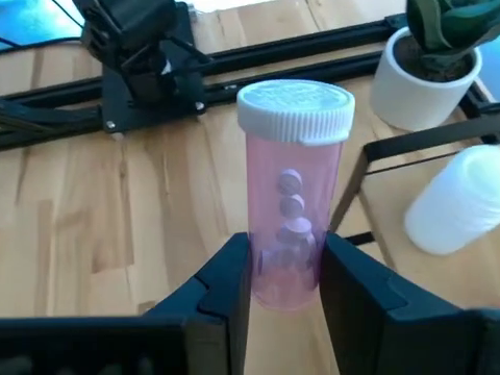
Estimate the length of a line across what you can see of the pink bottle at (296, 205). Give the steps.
Real span ≈ 6.8 cm
Opposite edges: (296, 80), (296, 308)
Span in pixels = 308 - 80 = 228 px
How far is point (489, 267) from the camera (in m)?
0.183
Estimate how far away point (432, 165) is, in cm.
21.1
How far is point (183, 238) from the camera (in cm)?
35.2
